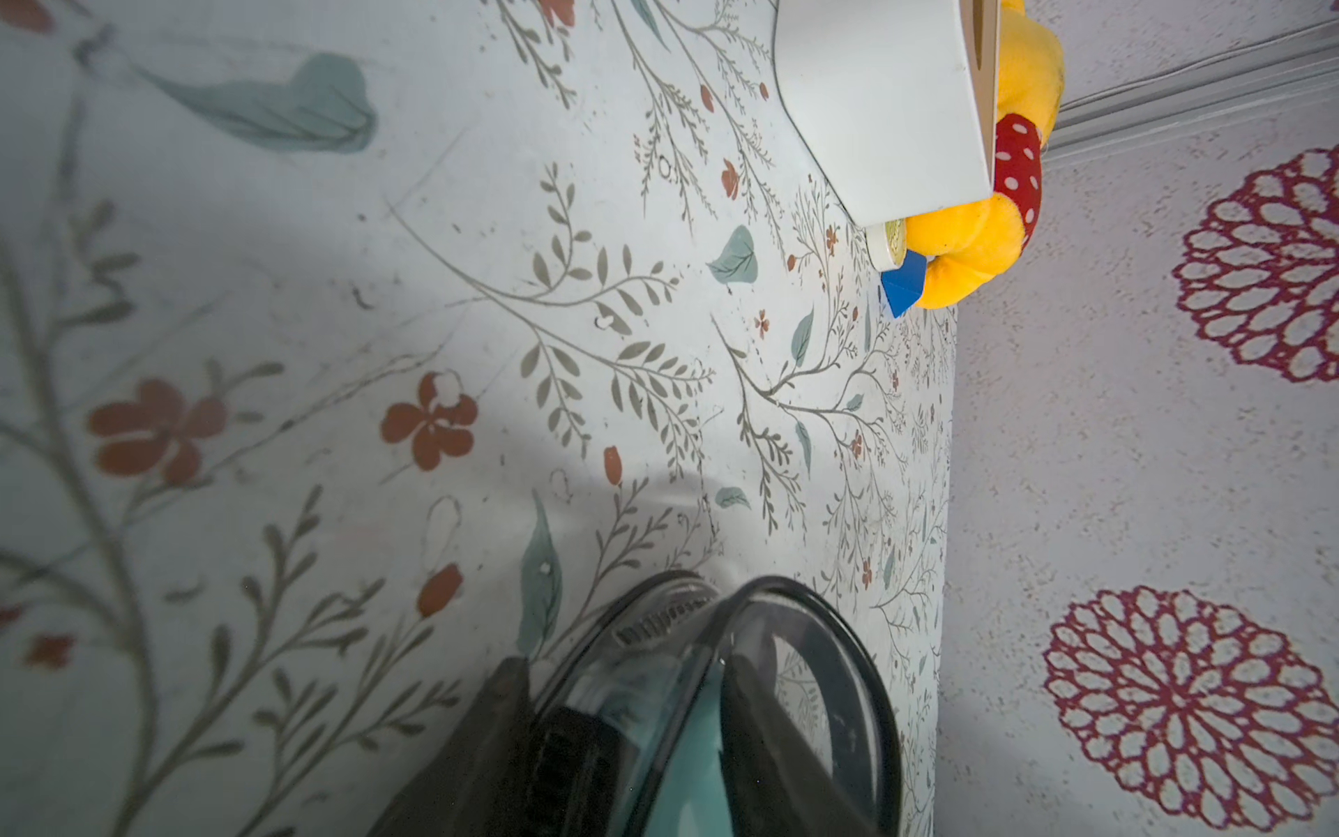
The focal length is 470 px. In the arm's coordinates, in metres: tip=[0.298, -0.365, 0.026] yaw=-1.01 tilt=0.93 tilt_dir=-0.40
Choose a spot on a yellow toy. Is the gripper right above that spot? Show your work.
Yellow toy: pixel (978, 234)
Going straight down, the gripper lands at: (587, 654)
Gap right in the picture ≈ 0.297 m
Gap up in the picture ≈ 0.161 m
Picture right, in the arm's axes = (cos(yaw), sin(yaw)) = (cos(-1.01), sin(-1.01)) = (0.532, -0.847)
Picture up, in the arm's axes = (-sin(yaw), cos(yaw)) = (0.847, 0.532)
Move = gap right × picture right + gap up × picture up = 0.297 × (0.532, -0.847) + 0.161 × (0.847, 0.532) = (0.294, -0.166) m
New position = tip + move = (0.298, -0.365) + (0.294, -0.166) = (0.592, -0.531) m
Length of the move = √(0.294² + (-0.166)²) = 0.338 m
Lined up (within 0.02 m)? 0.338 ≥ 0.02, so no
